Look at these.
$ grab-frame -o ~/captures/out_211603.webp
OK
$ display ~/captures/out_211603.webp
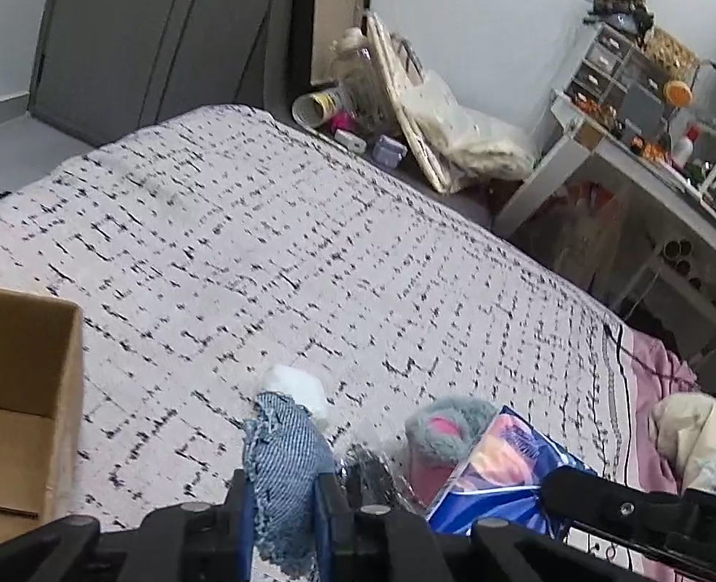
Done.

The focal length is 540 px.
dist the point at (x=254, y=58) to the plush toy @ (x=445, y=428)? They're about 1161 millimetres apart.
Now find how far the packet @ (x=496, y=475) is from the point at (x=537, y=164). Approximately 800 millimetres.
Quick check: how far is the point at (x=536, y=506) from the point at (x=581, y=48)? About 1027 millimetres, straight-line.
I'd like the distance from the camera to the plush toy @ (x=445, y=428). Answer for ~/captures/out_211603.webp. It's about 326 millimetres away.
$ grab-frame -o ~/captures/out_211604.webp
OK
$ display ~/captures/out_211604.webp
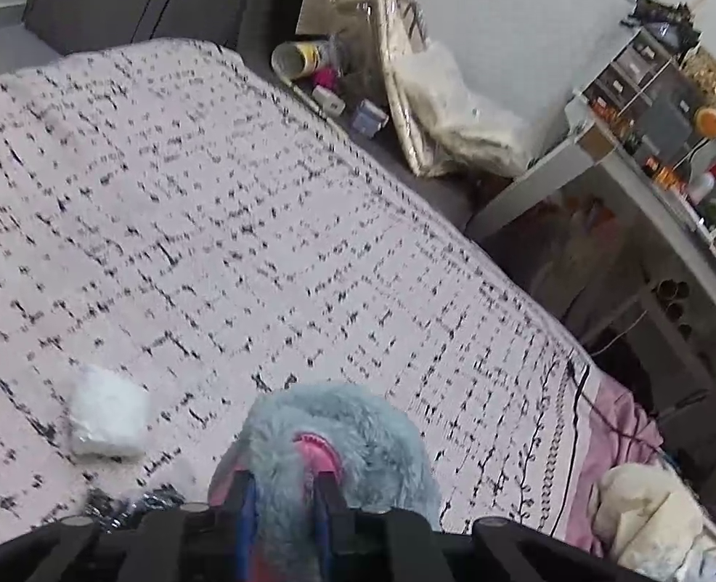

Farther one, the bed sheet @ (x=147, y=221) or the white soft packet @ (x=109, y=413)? The bed sheet, by depth.
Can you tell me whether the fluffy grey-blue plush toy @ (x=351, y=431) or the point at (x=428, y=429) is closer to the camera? The fluffy grey-blue plush toy @ (x=351, y=431), I think.
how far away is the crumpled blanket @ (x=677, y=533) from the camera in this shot Its depth is about 413 millimetres.
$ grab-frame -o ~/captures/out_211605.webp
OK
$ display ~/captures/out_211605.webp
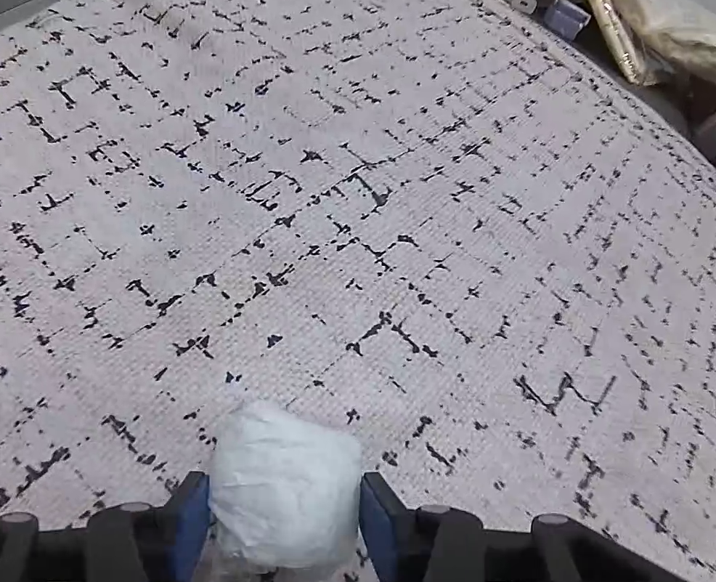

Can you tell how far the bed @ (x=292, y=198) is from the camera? 240 millimetres or so.
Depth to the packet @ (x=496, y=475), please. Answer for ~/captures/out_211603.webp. Depth: 190 millimetres.
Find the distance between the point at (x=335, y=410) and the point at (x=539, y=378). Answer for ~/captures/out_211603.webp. Roughly 244 millimetres.
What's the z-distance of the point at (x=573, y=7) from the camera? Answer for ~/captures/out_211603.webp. Close to 976 millimetres.
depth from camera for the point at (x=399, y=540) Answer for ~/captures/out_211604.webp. Roughly 86 millimetres.
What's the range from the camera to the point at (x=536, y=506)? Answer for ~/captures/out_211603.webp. Depth: 184 millimetres.
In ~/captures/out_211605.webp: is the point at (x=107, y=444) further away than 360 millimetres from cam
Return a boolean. false
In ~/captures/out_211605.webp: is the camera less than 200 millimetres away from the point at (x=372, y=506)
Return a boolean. true
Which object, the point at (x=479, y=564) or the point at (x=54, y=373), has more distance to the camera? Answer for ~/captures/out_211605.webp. I'd go with the point at (x=54, y=373).
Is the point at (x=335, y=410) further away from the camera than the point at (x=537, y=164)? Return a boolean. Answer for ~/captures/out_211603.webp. false
